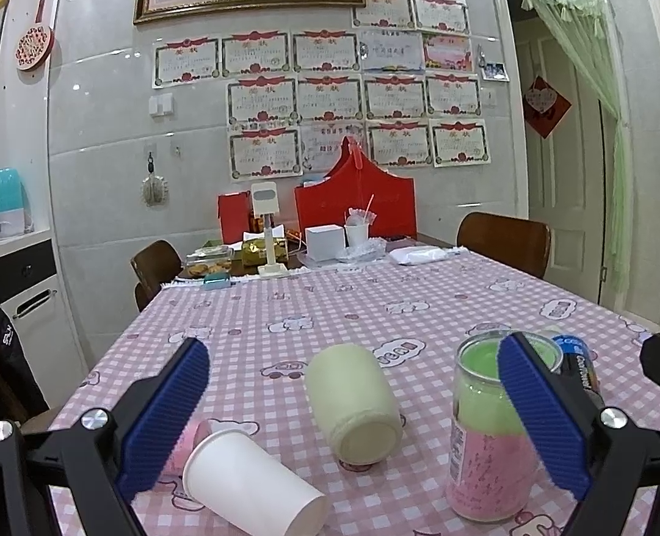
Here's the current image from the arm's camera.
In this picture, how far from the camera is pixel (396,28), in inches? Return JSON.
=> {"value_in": 52.3}
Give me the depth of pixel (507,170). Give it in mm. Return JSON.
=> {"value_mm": 1550}
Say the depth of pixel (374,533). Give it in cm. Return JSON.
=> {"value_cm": 22.5}
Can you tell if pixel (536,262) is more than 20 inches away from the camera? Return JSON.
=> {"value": true}
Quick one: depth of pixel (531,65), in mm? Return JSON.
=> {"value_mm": 1988}
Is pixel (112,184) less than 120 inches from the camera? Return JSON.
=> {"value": true}
